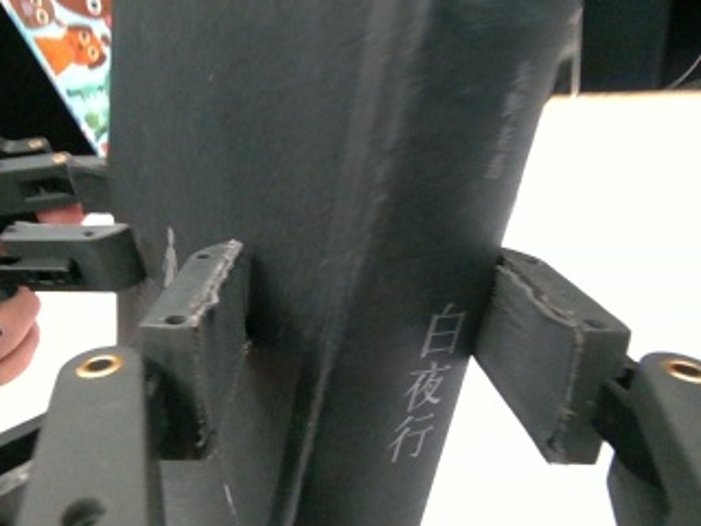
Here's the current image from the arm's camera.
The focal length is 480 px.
### How far does point (437, 406) lie from the point of view of this shot in centimeters? Answer in JSON.
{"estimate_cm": 9.1}

### What's the distance to point (680, 428) from the camera position in centimeters? Answer in JSON.
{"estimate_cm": 5.9}

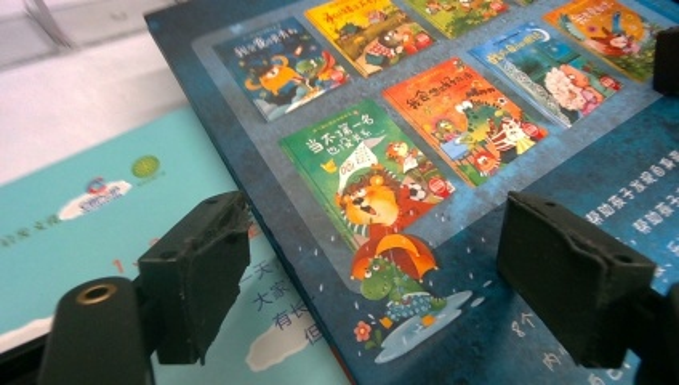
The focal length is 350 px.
### How far does point (389, 222) lie from the point of view of this shot in centimeters? Answer in JSON.
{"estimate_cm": 11.0}

### What's the distance to point (441, 297) from the camera position in centimeters? Answer in JSON.
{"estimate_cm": 9.9}

